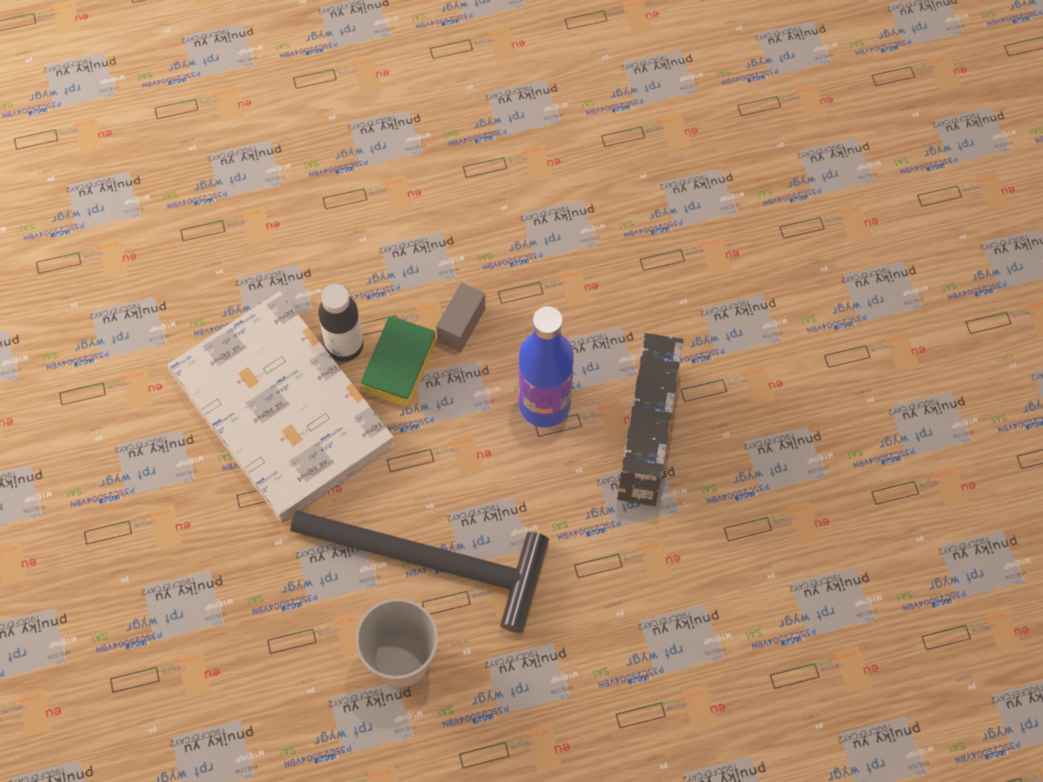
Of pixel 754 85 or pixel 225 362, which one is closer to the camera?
pixel 225 362

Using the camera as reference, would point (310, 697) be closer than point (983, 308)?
Yes

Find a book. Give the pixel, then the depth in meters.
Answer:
(281, 406), 2.209 meters

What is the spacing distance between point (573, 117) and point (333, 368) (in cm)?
45.0

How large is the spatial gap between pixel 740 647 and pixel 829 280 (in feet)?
1.532

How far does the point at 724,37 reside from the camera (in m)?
2.434

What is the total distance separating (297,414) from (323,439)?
0.043 metres

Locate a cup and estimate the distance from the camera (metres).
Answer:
(397, 640), 2.126 metres

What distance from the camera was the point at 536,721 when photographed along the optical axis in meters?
2.096

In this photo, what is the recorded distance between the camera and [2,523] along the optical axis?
2183 mm

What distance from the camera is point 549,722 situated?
2095mm

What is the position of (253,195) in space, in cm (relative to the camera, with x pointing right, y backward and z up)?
(-32.5, -234.6, 23.8)

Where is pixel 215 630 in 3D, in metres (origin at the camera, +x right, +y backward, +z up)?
(-0.337, -2.135, -0.264)

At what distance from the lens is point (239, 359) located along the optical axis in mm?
2231

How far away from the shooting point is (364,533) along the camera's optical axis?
2153 millimetres

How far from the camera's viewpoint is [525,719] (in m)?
2.097

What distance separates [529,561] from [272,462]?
0.313 metres

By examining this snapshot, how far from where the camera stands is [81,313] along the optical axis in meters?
2.284
